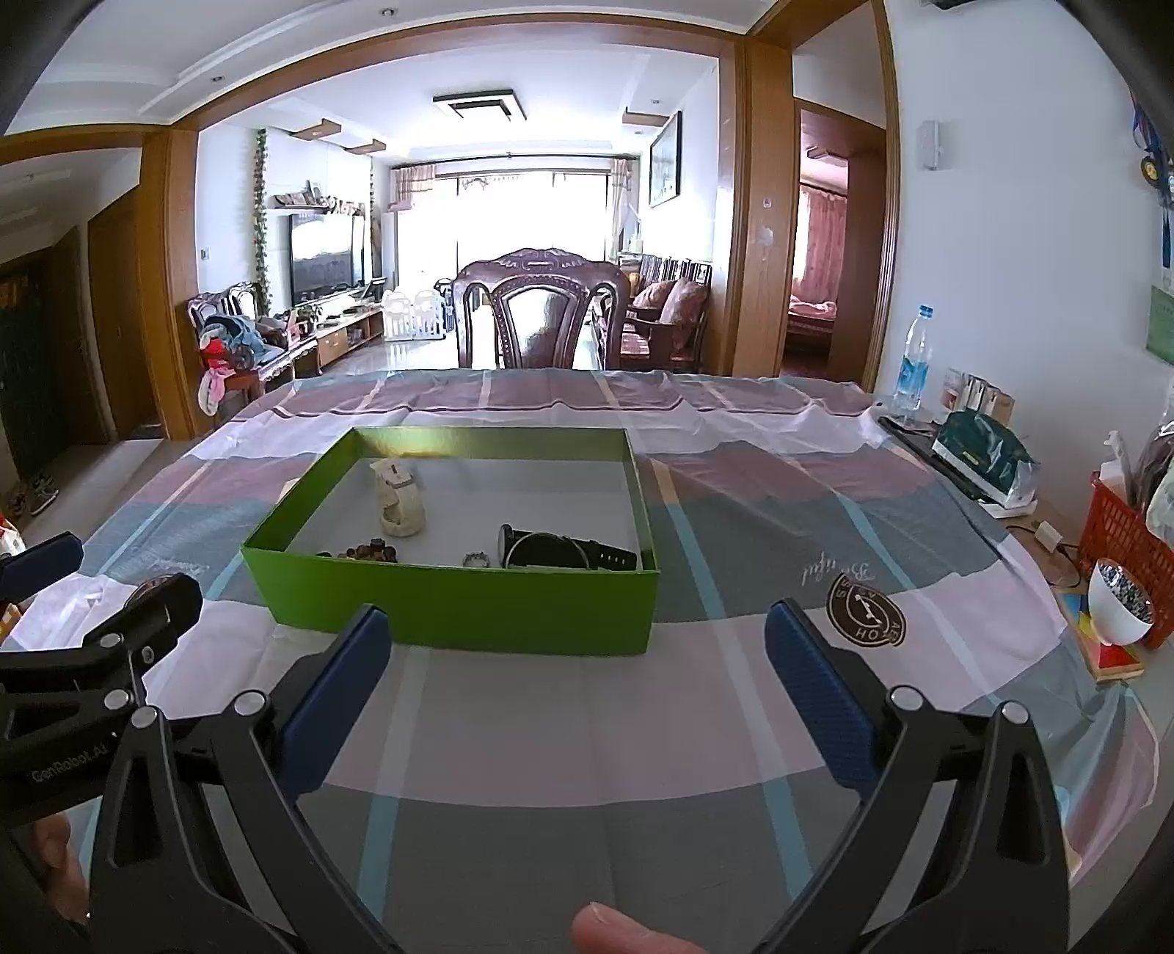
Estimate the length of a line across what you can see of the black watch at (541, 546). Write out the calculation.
True span ≈ 9.2 cm
Edge pixels: (498, 545), (621, 549)
Apparent span = √((621 - 498)² + (549 - 545)²) = 123 px
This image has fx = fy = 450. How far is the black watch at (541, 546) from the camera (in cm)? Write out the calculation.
Depth = focal length · true span / apparent span = 450 · 9.2 / 123 = 33.7 cm
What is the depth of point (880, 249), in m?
2.258
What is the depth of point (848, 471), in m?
0.505
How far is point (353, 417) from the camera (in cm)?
62.3
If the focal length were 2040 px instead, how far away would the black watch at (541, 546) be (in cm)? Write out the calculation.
Depth = focal length · true span / apparent span = 2040 · 9.2 / 123 = 152.6 cm
